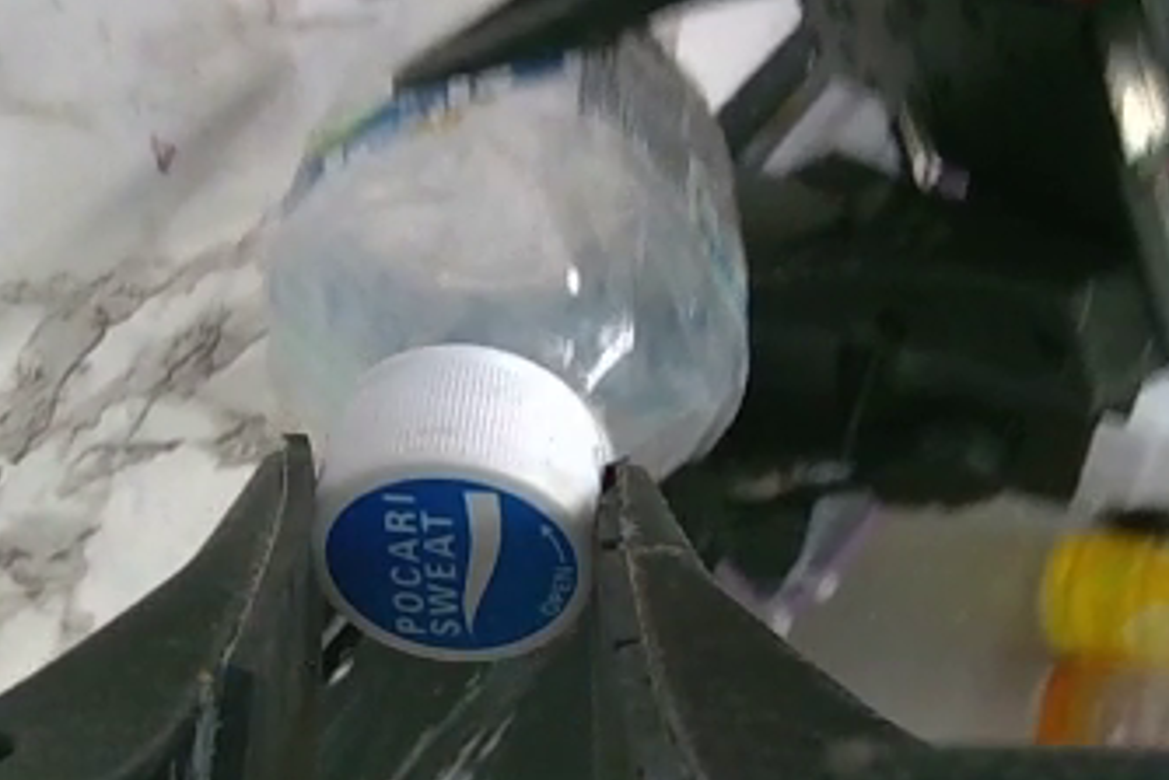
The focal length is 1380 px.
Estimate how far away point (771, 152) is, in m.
0.560
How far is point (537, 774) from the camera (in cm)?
43.6
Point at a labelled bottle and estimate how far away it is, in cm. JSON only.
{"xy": [1093, 701], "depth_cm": 76.5}
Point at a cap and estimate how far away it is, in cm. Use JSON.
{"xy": [463, 463], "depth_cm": 12.6}
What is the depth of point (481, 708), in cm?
41.9
